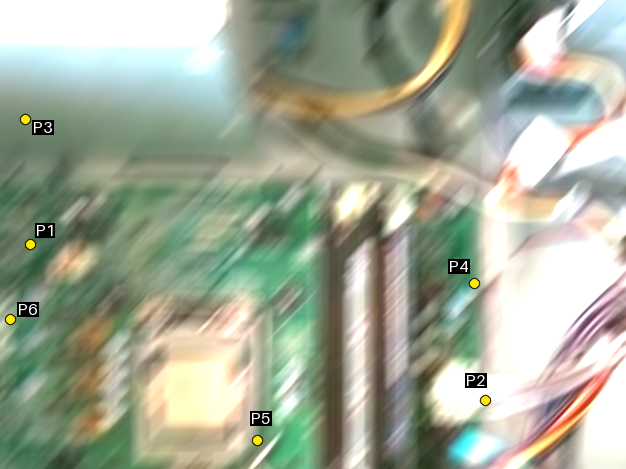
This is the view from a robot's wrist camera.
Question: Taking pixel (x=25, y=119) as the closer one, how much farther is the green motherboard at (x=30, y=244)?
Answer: 2.6 inches.

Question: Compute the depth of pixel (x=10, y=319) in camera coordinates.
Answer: 10.4 inches.

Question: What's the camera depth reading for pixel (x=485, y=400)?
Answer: 9.0 inches.

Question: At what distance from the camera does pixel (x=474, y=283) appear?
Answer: 10.9 inches.

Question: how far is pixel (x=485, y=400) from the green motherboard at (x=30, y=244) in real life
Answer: 7.8 inches.

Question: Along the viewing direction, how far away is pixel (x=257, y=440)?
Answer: 10.2 inches.

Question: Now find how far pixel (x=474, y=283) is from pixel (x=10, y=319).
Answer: 7.9 inches.

